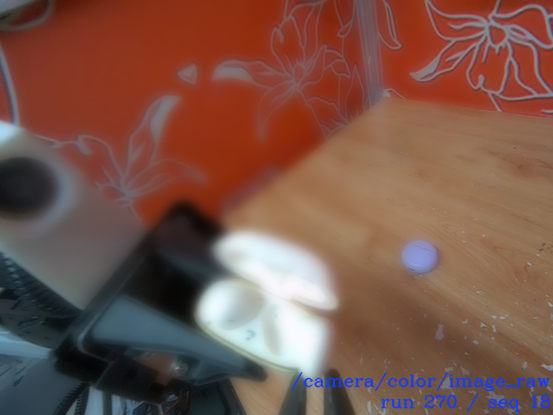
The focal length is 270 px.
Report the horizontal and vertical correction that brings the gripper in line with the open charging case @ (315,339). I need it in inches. right: 0.0 inches, then up: 0.5 inches
